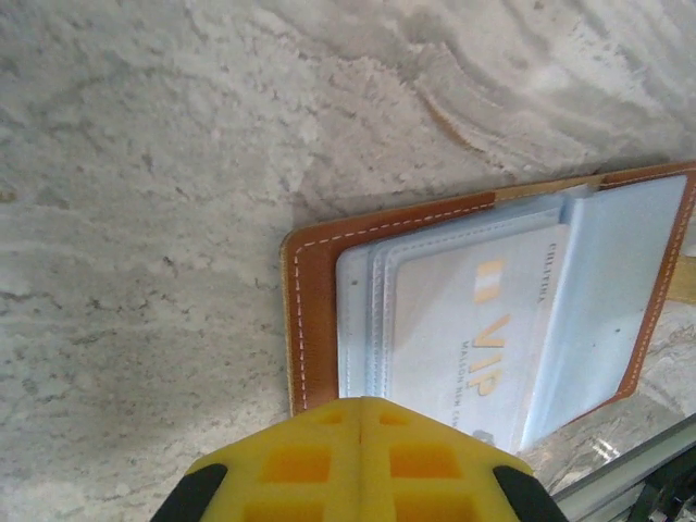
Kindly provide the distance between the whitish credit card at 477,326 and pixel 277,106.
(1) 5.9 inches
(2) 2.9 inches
(2) 2.9 inches

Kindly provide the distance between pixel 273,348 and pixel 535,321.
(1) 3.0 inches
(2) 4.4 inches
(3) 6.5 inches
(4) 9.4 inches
(1) 3.0 inches

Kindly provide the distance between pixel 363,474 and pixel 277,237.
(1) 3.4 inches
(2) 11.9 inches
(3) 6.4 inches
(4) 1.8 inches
(4) 1.8 inches

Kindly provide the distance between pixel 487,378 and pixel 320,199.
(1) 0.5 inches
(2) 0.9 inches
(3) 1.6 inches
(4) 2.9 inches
(4) 2.9 inches

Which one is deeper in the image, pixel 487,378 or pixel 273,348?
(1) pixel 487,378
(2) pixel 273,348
(1) pixel 487,378

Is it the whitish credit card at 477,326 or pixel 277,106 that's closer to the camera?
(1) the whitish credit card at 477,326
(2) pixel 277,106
(2) pixel 277,106

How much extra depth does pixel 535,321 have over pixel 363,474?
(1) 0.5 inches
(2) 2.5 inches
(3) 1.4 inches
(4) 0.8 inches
(2) 2.5 inches

